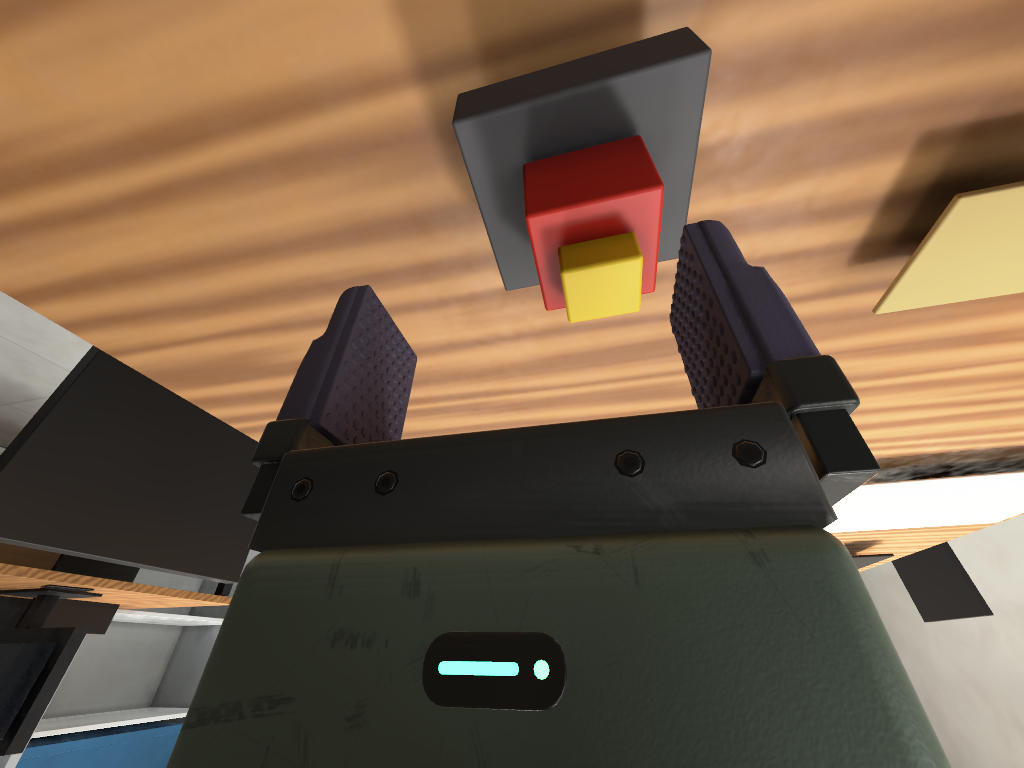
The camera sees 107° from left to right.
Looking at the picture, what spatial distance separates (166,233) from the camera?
1.045 feet

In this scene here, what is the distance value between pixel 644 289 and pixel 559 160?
78 mm

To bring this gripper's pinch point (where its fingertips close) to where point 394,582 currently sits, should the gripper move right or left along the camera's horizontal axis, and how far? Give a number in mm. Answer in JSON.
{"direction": "left", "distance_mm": 23}

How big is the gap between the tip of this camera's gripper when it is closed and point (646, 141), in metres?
0.132

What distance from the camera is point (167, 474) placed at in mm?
698

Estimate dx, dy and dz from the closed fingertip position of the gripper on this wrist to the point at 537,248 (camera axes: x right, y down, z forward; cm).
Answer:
(0.7, -3.7, 5.4)

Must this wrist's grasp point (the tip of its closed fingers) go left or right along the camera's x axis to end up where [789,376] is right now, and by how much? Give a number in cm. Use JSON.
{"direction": "right", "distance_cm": 4.6}

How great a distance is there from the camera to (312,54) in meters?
0.225

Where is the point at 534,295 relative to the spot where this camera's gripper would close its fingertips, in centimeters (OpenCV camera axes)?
(1.7, -6.0, 24.8)

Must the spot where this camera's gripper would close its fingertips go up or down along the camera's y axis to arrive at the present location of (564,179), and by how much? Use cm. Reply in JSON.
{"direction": "up", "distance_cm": 6.8}

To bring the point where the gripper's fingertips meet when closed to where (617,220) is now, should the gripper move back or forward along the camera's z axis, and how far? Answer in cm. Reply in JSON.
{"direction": "forward", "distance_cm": 4.2}

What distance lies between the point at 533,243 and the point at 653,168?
2.37 inches

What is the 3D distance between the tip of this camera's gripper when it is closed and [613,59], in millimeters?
146

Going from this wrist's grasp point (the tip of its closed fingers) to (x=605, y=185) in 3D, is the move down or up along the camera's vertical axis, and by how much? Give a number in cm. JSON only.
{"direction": "up", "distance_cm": 6.0}

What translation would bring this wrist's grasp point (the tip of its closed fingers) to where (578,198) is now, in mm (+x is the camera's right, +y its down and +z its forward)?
(24, -54, 38)

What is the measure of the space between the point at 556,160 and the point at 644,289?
0.260 ft

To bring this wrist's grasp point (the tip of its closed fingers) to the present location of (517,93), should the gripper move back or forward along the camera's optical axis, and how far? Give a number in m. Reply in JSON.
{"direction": "forward", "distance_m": 0.058}

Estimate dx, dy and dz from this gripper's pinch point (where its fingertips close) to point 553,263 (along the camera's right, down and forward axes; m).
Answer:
(0.016, -0.032, 0.061)

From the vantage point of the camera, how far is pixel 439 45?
0.222 m

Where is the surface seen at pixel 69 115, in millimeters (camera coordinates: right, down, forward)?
(-290, -176, 249)
